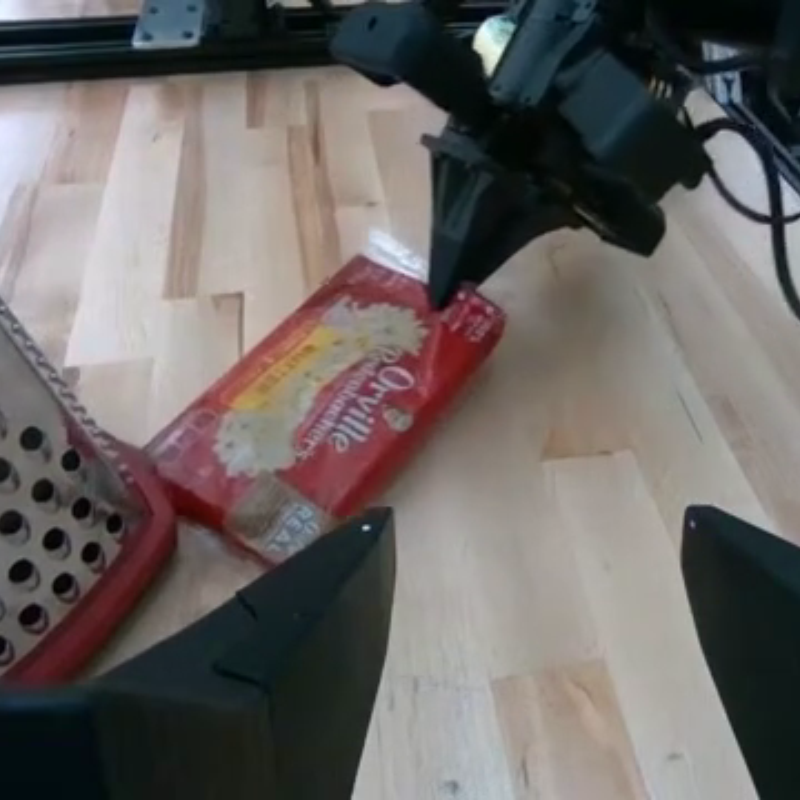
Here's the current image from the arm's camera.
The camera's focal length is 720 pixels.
> Please tell me how long the packet is. Report lengths in mm.
roughly 140 millimetres
> Depth estimate for the packet, please. Report lengths in mm.
roughly 311 millimetres
